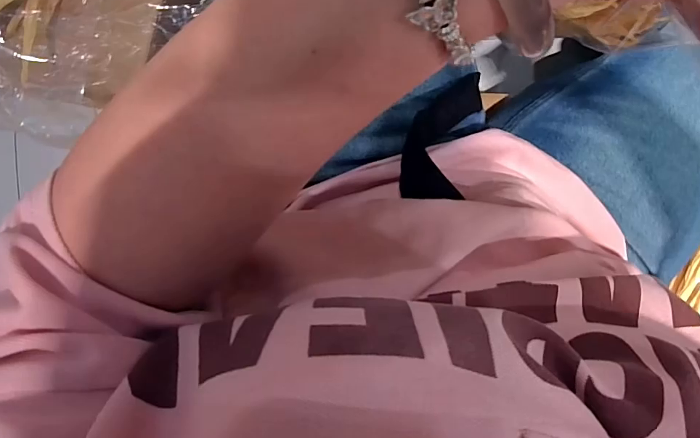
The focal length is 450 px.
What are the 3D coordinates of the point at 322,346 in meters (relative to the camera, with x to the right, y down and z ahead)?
(-0.008, 0.033, 0.114)

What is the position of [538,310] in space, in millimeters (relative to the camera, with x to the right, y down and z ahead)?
(77, 39, 172)

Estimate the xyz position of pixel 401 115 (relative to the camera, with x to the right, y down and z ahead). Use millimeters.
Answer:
(31, -66, 282)

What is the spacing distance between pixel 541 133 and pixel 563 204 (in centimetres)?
7.7

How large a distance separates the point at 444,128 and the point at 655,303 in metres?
0.180

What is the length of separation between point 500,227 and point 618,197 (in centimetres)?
17.3

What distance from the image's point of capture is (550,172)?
298mm

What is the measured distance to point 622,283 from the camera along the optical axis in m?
0.173

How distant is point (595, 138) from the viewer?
0.319 meters

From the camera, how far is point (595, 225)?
29.7cm

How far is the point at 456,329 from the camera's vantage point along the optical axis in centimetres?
12.4

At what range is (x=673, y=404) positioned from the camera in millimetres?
108

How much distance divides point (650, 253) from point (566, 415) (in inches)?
10.75

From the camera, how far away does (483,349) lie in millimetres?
118

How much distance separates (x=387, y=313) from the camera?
0.427ft

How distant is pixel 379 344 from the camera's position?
4.48 inches
